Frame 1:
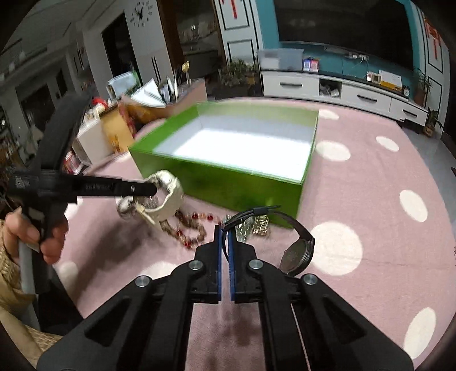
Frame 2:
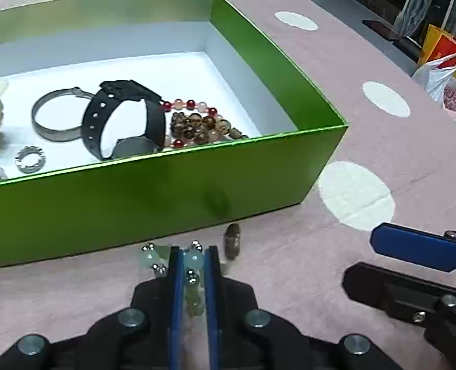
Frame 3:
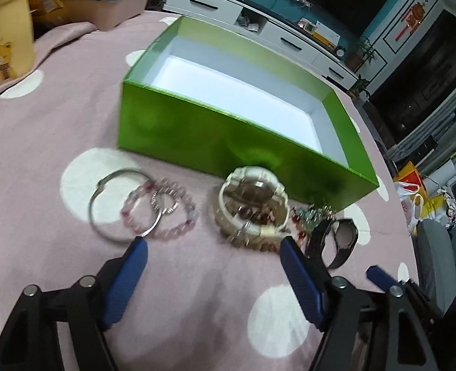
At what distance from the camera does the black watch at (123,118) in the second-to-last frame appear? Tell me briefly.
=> I'd say 23.9cm.
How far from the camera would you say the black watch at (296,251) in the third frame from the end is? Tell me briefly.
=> I'd say 12.5cm.
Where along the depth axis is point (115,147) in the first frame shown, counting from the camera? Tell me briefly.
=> Depth: 41.5cm.
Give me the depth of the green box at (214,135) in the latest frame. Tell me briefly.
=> The camera is 15.9cm from the green box at (214,135) in the latest frame.
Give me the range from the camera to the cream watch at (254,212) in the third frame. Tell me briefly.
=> It's 19.5cm away.
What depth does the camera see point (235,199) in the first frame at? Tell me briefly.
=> Depth: 20.1cm.
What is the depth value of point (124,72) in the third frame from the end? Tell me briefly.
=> Depth: 284.6cm.
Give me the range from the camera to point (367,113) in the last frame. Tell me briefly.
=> It's roughly 239.3cm from the lens.
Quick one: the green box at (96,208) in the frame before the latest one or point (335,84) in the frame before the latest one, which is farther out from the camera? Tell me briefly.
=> Point (335,84) in the frame before the latest one is the more distant one.
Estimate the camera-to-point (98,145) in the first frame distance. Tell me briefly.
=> About 40.7cm from the camera.
